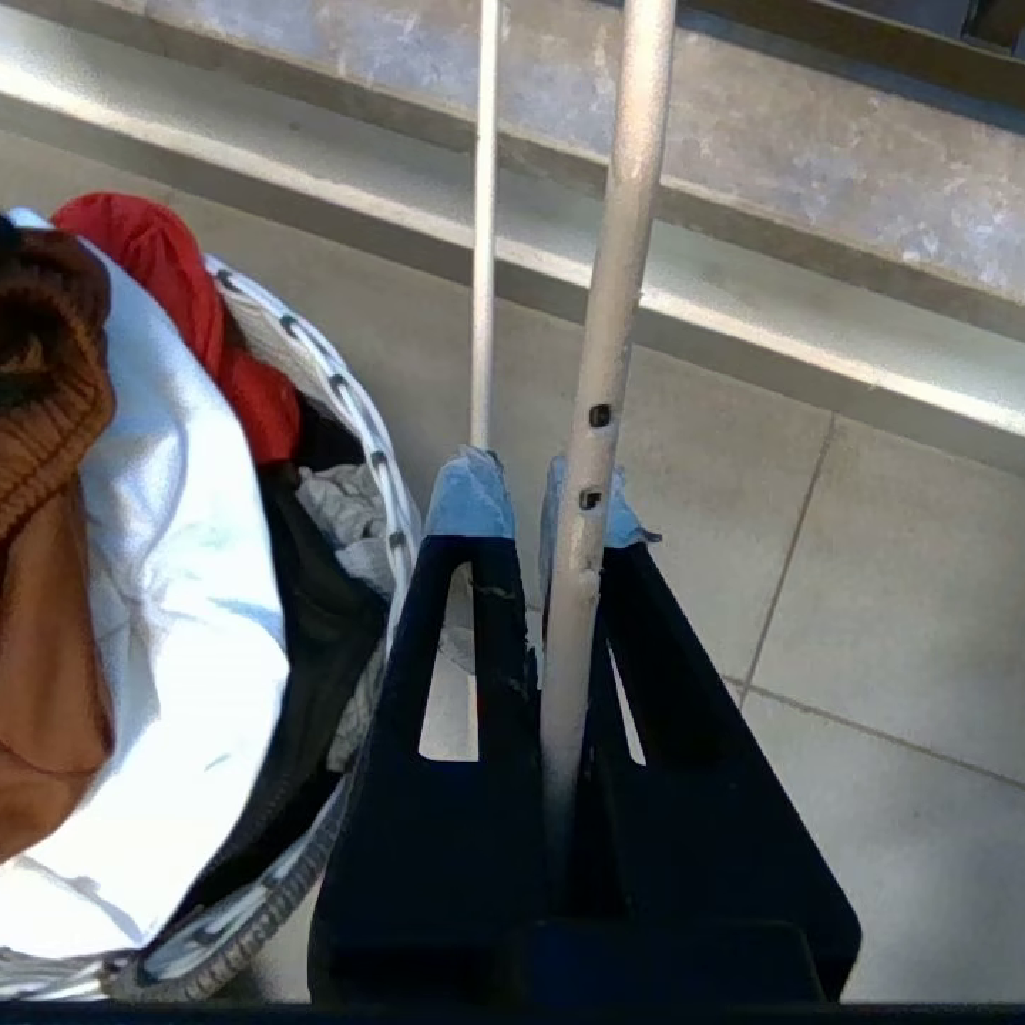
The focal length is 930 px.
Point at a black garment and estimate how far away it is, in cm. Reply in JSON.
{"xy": [332, 602], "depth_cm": 43.1}
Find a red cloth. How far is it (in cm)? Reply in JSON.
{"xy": [130, 225], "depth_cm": 40.6}
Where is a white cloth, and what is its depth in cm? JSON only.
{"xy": [187, 610], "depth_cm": 40.3}
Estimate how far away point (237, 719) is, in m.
0.395
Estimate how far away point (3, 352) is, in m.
0.317
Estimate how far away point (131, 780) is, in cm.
39.7
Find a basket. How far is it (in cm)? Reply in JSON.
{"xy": [198, 955], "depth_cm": 36.8}
